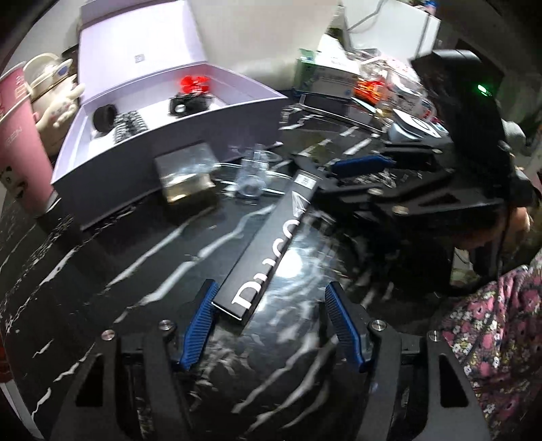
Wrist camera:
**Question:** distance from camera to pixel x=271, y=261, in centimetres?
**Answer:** 11.6 cm.

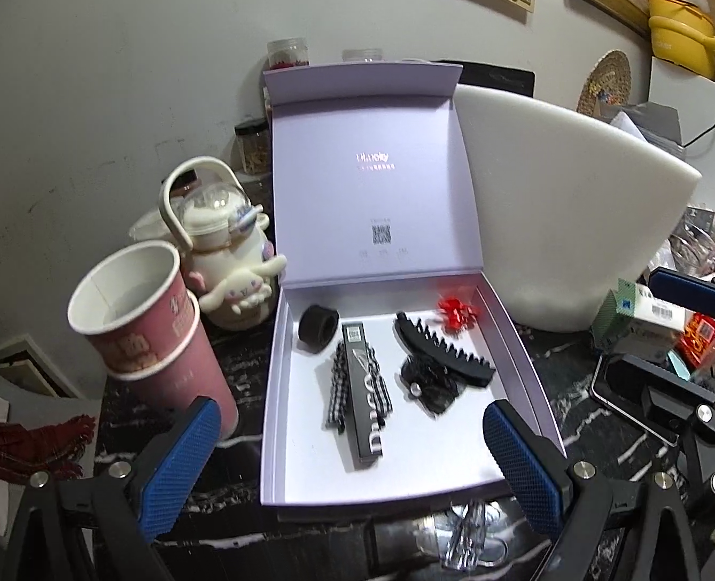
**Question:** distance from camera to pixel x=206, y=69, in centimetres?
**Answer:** 38.0 cm.

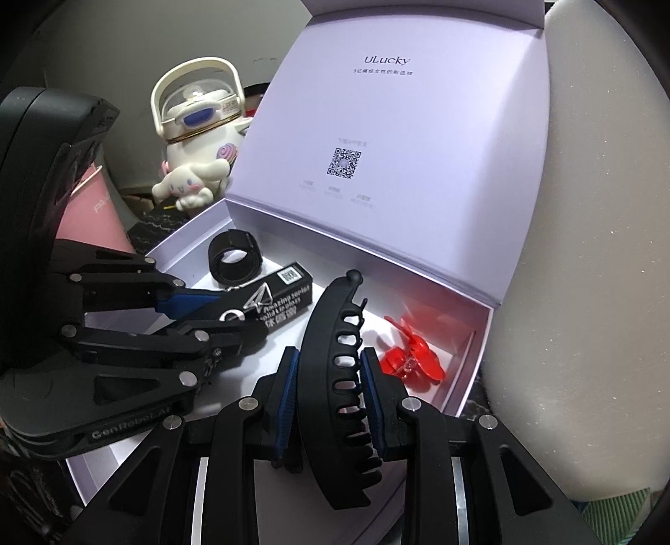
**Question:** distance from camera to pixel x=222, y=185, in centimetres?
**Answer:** 20.2 cm.

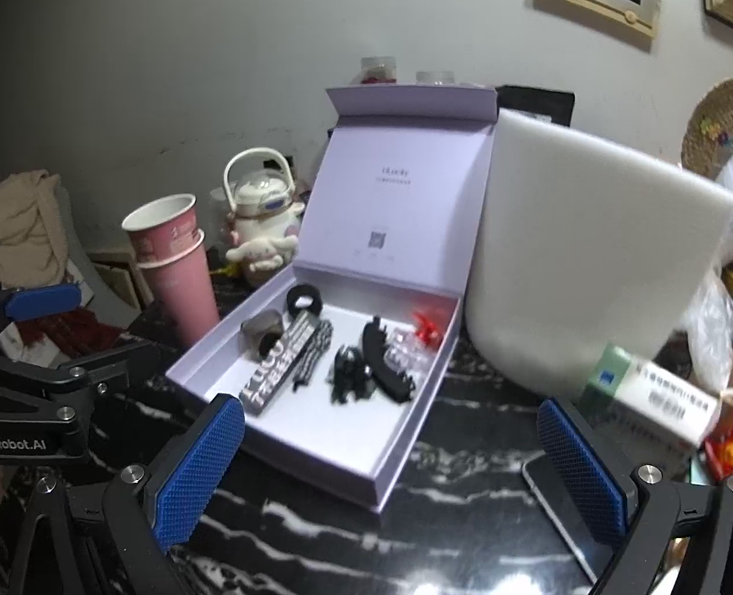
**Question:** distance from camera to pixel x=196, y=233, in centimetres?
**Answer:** 35.6 cm.

